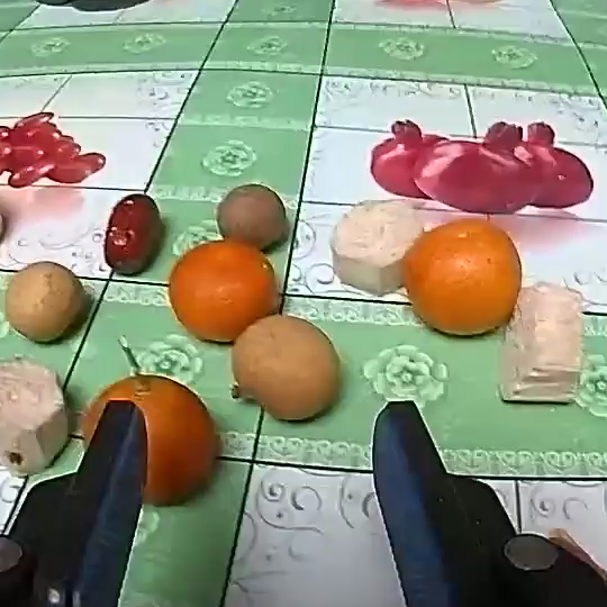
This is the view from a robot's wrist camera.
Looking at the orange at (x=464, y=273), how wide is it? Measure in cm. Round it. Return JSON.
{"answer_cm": 3}

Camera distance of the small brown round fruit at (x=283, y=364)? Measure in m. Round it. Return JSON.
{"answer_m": 0.17}

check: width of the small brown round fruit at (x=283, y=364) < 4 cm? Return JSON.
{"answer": true}

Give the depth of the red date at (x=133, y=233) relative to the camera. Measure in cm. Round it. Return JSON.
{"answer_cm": 22}

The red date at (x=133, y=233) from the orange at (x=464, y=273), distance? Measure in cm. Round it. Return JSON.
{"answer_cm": 10}

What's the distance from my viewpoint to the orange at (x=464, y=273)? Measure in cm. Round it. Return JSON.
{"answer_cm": 18}

